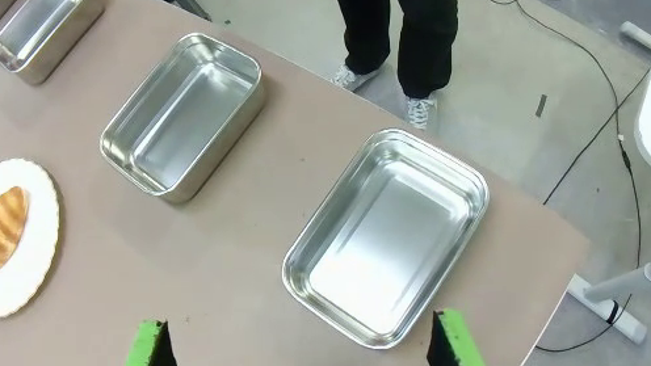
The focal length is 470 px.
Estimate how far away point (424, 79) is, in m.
1.297
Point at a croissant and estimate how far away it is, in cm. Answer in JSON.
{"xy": [0, 226], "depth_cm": 54.3}
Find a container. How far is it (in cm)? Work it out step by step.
Position in the image: (180, 122)
Endpoints: (134, 181), (237, 50)
Span in the image = √((237 - 134)² + (181 - 50)²) = 167 px
Actual span ≈ 19.2 cm
Depth = focal length × actual span / span in the image = 470 × 19.2 / 167 = 54.0 cm
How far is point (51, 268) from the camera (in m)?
0.545
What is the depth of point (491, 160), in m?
1.347
